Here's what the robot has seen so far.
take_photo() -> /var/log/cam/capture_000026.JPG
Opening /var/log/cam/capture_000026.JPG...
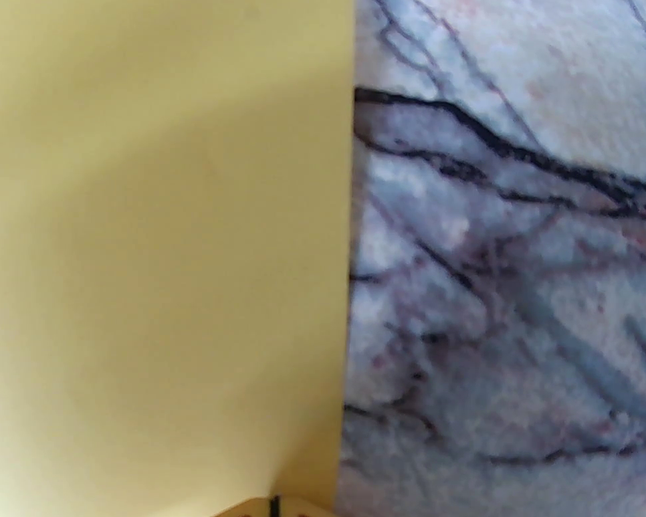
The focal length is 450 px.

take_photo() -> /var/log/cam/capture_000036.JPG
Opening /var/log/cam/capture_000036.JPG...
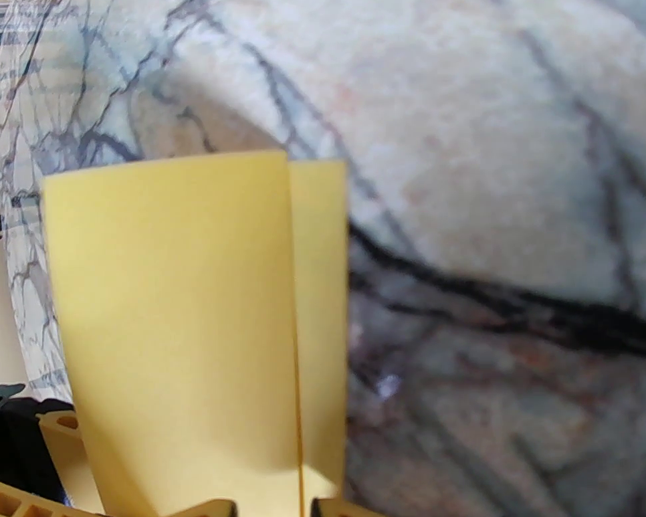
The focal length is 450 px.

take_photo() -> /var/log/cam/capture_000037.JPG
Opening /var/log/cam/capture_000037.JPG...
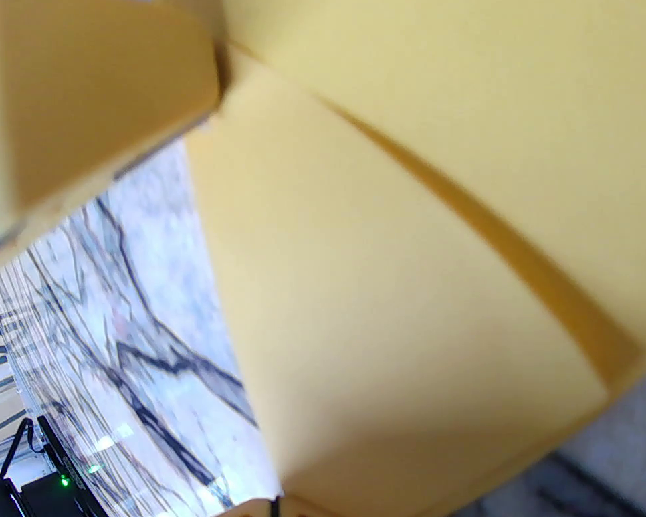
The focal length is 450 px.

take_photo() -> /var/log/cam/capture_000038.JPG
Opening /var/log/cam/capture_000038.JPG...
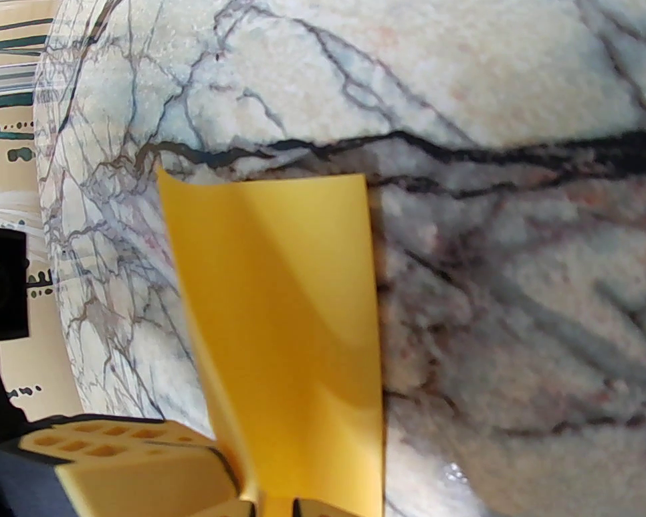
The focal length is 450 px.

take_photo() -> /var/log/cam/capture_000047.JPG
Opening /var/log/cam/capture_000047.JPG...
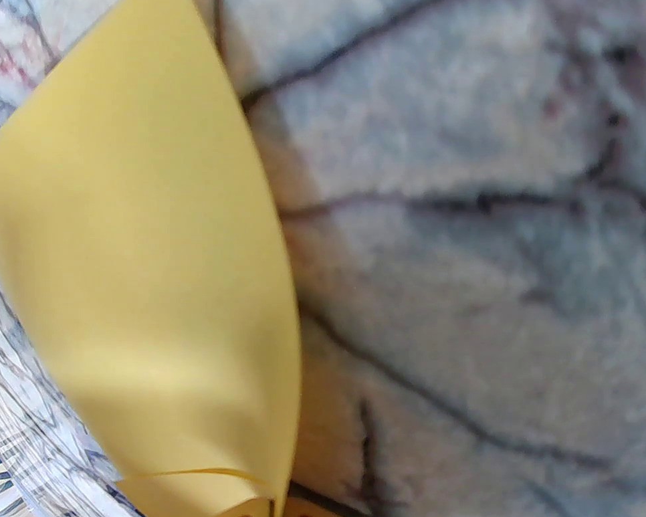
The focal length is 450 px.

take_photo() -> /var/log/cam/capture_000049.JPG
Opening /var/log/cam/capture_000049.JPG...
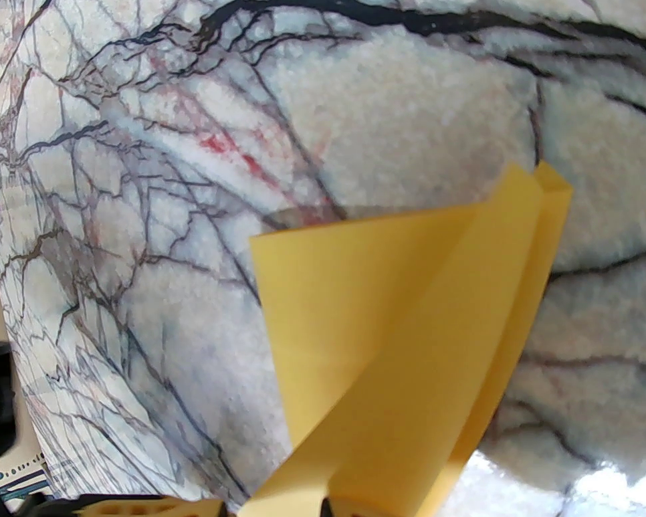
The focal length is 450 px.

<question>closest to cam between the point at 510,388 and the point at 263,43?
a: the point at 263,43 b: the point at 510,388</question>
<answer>b</answer>
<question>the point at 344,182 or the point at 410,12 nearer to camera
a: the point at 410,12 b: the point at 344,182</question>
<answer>a</answer>
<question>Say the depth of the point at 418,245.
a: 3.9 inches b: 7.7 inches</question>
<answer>a</answer>
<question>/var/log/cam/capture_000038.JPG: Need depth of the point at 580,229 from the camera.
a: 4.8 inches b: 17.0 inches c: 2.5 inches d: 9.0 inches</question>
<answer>c</answer>
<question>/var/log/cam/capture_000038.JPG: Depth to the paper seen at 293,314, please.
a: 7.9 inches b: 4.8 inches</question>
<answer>b</answer>
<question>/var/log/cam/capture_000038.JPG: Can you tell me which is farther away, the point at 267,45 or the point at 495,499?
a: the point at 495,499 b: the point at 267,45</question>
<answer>b</answer>
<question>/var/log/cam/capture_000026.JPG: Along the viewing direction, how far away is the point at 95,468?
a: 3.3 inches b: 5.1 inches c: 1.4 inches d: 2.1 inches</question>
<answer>a</answer>
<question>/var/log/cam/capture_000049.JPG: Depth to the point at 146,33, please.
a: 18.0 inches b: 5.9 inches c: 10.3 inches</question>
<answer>b</answer>
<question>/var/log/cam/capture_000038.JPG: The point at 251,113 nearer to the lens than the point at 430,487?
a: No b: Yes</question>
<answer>a</answer>
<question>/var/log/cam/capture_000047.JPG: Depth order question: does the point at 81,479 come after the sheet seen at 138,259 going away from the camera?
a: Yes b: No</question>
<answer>a</answer>
